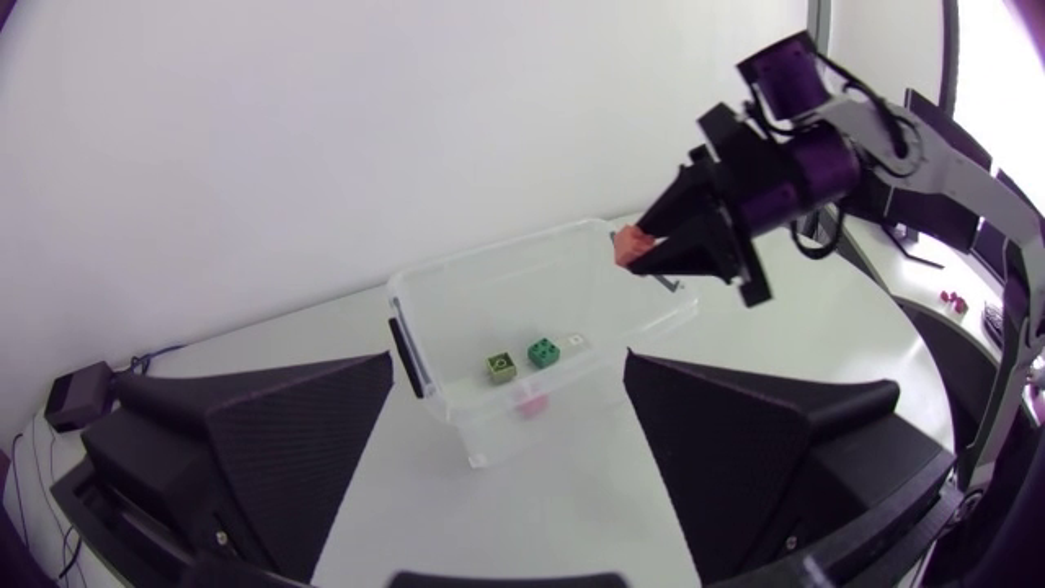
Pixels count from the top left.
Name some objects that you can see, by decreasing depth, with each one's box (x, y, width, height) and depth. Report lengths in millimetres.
- clear plastic container: [387, 220, 310, 247], 506 mm
- green die: [527, 338, 33, 31], 487 mm
- green die: [487, 353, 31, 31], 473 mm

